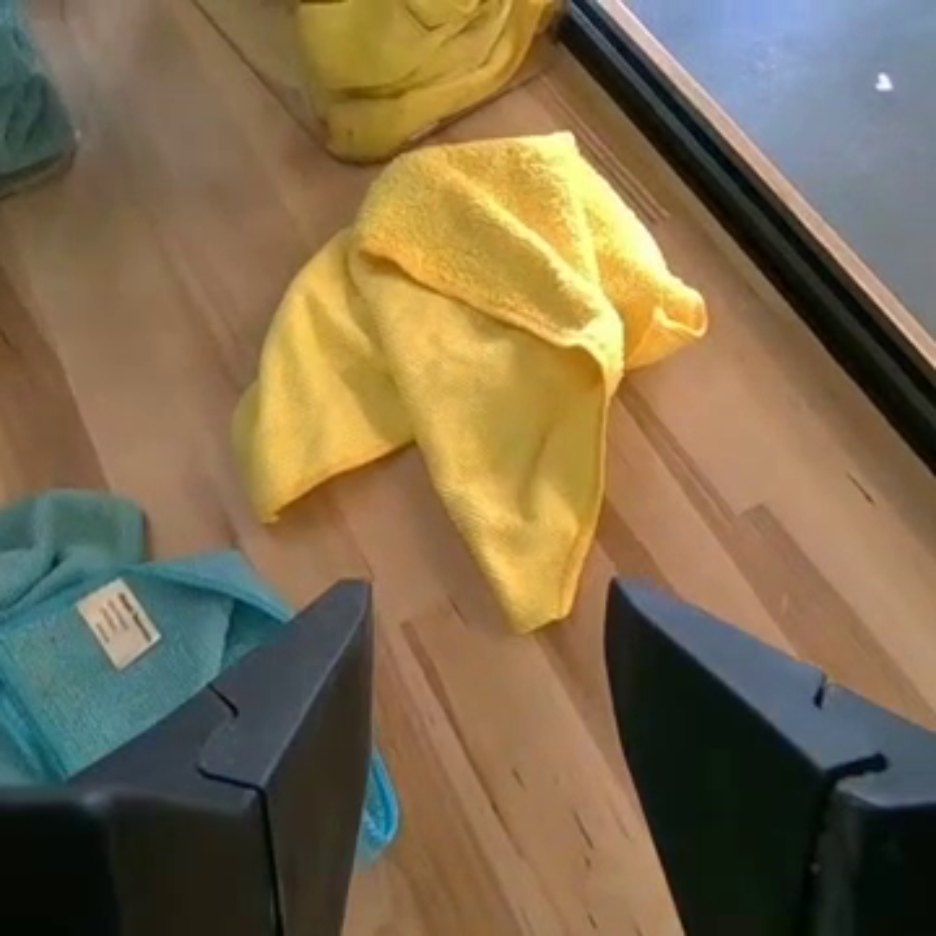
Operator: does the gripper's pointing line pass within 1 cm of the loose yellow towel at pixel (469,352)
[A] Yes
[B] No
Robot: B
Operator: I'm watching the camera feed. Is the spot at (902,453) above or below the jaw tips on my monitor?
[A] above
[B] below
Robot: A
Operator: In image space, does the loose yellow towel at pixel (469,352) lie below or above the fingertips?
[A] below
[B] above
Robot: B
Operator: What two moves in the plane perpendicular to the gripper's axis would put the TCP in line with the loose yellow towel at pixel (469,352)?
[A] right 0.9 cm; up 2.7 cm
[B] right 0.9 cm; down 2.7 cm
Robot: B
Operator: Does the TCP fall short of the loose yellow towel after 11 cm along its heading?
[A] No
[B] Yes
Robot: B
